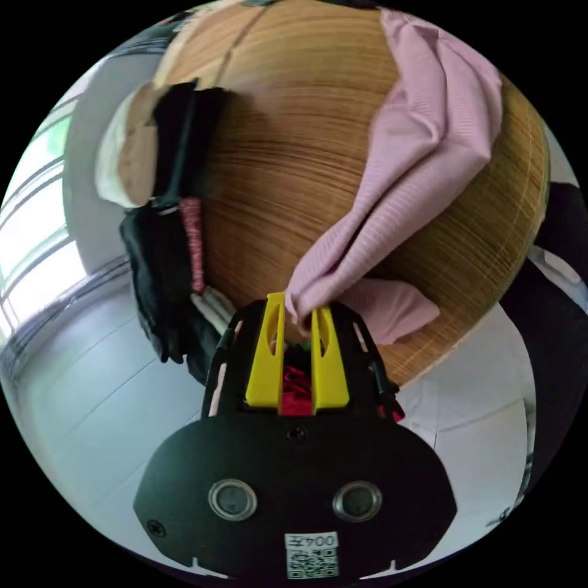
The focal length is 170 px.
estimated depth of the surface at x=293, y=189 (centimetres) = 32
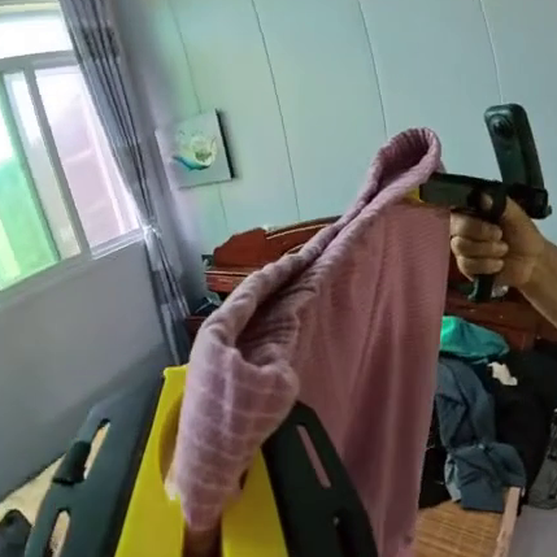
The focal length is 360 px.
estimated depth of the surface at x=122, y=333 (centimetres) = 303
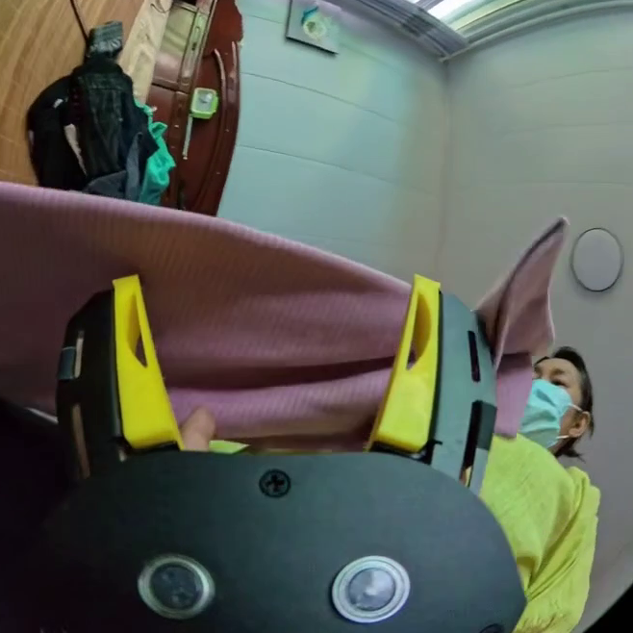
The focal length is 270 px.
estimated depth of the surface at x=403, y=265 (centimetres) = 281
